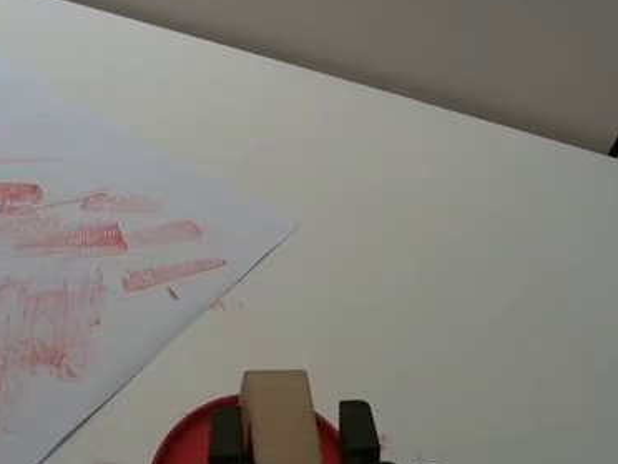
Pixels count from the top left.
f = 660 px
Which of the two, the surface at (24, 256) or the surface at (4, 105), is further from the camera?
(a) the surface at (4, 105)
(b) the surface at (24, 256)
a

In terms of distance from the camera, by what margin does the surface at (107, 313) exceed the surface at (35, 434)?
(a) 4 cm
(b) 8 cm
a

Which sits further from the lens, the surface at (140, 35) or the surface at (133, 459)?
(a) the surface at (133, 459)
(b) the surface at (140, 35)
b

What's the as-the-crow-flies distance from the surface at (24, 256) to the surface at (4, 105)?
(a) 11 cm
(b) 35 cm
(c) 20 cm
(d) 6 cm
a

Find the distance between the surface at (67, 375) and the camera.
(a) 15 cm
(b) 7 cm
(c) 22 cm
(d) 10 cm
c

What is the Euclidean distance between the surface at (107, 313) and the surface at (35, 434)?
(a) 1 cm
(b) 3 cm
(c) 5 cm
(d) 2 cm
c

